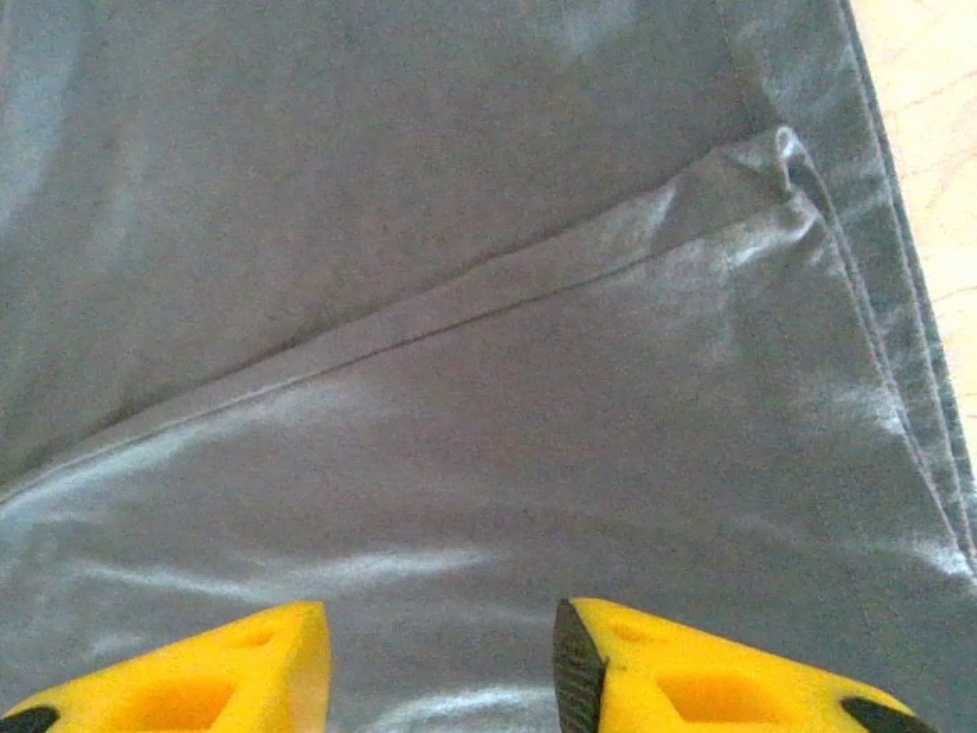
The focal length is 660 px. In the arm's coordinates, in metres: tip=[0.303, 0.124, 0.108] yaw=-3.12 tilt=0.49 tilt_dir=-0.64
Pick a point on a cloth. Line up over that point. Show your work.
Cloth: at (429, 308)
Where the gripper would land: (577, 458)
Gap right in the picture ≈ -0.042 m
Gap up in the picture ≈ 0.041 m
Picture right, in the arm's axes = (cos(yaw), sin(yaw)) = (cos(-3.12), sin(-3.12)) = (-1.000, -0.022)
Picture up, in the arm's axes = (-sin(yaw), cos(yaw)) = (0.022, -1.000)
Move = gap right · picture right + gap up · picture up = -0.042 · (-1.000, -0.022) + 0.041 · (0.022, -1.000) = (0.043, -0.040) m
Goal = tip + move = (0.303, 0.124) + (0.043, -0.040) = (0.346, 0.084) m
Length of the move = √(0.043² + (-0.040)²) = 0.059 m
Already lined up (within 0.02 m)? 0.059 ≥ 0.02, so no
